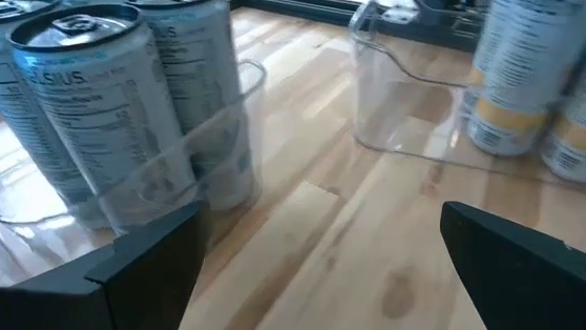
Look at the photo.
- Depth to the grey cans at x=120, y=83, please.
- 14.4 centimetres
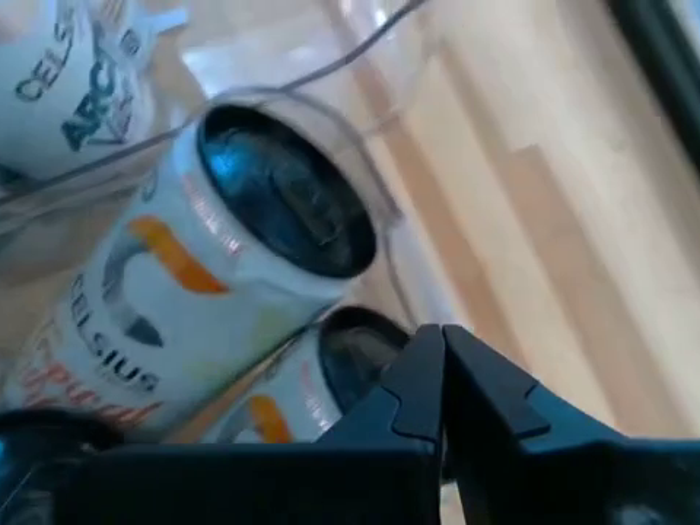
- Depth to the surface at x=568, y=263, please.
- 23.0 centimetres
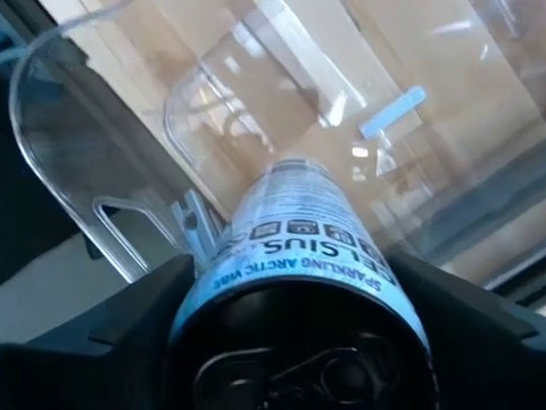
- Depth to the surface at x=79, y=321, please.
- 6.4 centimetres
